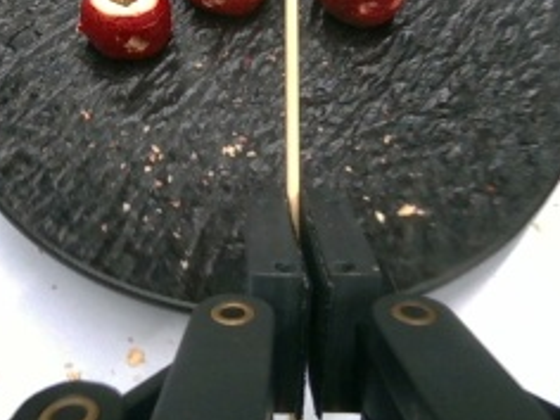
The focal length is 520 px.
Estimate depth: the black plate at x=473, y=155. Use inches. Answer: 6.4 inches
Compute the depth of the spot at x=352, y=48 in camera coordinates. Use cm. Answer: 18.3 centimeters
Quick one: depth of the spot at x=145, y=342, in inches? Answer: 5.7 inches
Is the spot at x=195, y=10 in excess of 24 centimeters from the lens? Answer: No
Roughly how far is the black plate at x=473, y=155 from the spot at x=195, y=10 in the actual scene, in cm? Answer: 10.7 centimeters
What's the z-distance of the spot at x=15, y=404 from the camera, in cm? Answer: 13.3 centimeters
